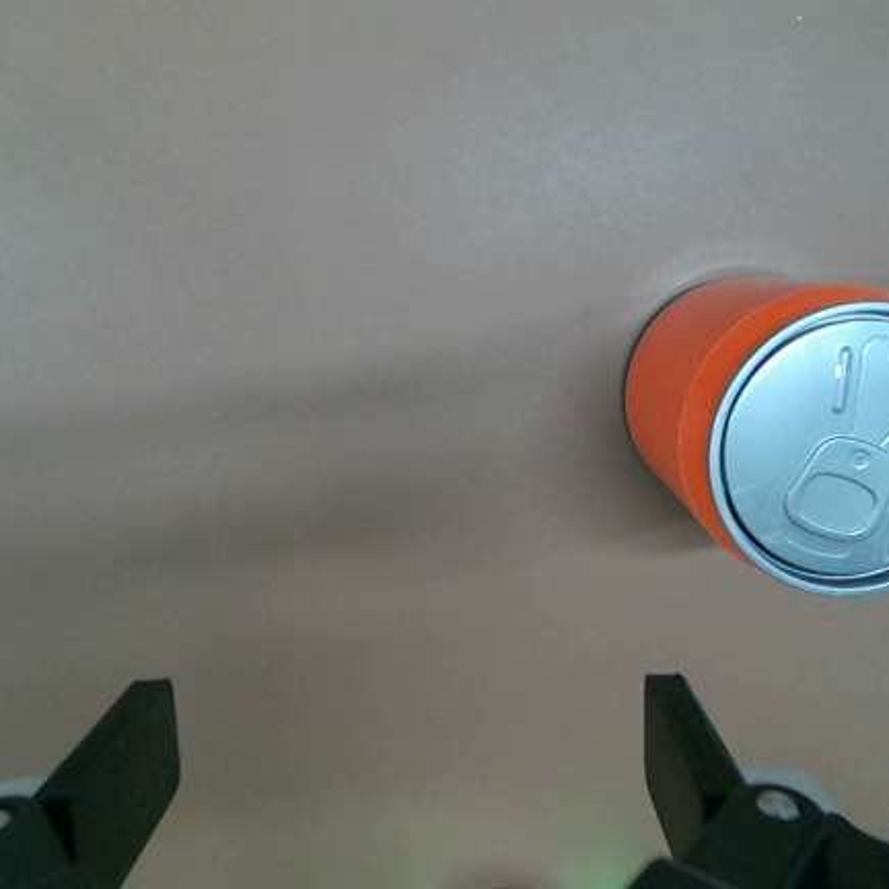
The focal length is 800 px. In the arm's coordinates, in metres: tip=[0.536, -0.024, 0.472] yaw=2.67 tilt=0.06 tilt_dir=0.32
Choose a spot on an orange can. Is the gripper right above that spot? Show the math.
Orange can: pixel (820, 441)
Spot straight below the gripper: (471, 376)
Error right in the picture ≈ 0.194 m
Error up in the picture ≈ -0.010 m
Picture right, in the arm's axes = (cos(yaw), sin(yaw)) = (cos(2.67), sin(2.67)) = (-0.891, 0.454)
Picture up, in the arm's axes = (-sin(yaw), cos(yaw)) = (-0.454, -0.891)
Move = error right × picture right + error up × picture up = 0.194 × (-0.891, 0.454) + (-0.010) × (-0.454, -0.891) = (-0.168, 0.097) m
New position = tip + move = (0.536, -0.024) + (-0.168, 0.097) = (0.368, 0.073) m
Length of the move = √((-0.168)² + 0.097²) = 0.194 m
Lined up (within 0.02 m)? 0.194 ≥ 0.02, so no
